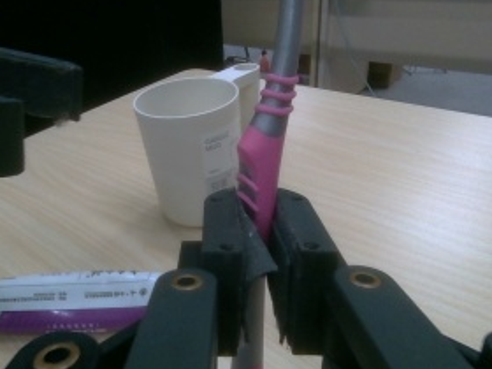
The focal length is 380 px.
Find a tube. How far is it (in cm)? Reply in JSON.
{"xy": [25, 304], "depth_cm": 21.6}
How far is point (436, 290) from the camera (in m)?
0.229
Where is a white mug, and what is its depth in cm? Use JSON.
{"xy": [188, 150], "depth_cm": 25.2}
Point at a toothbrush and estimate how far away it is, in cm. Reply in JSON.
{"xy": [266, 150], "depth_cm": 7.5}
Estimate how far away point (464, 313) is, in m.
0.214
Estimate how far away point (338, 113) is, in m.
0.444
